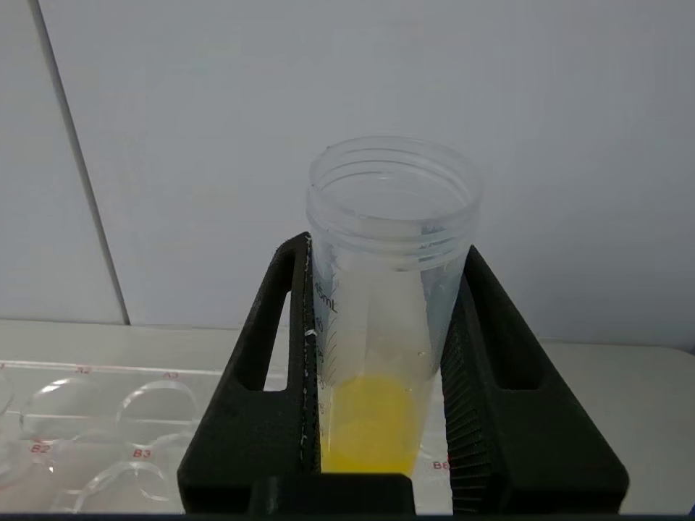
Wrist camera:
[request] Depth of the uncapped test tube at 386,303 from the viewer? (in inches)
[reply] 4.0
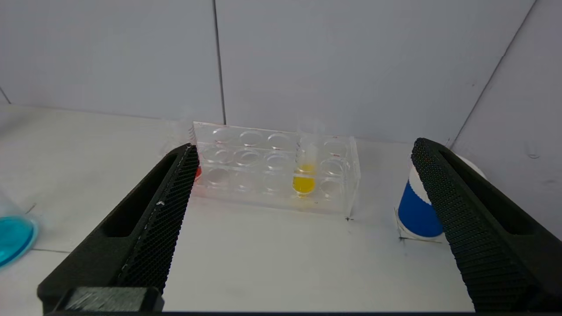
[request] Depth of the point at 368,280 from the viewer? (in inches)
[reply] 12.2
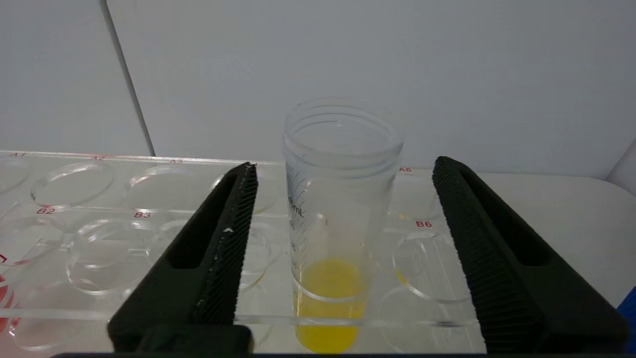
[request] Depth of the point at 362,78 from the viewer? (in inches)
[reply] 9.1
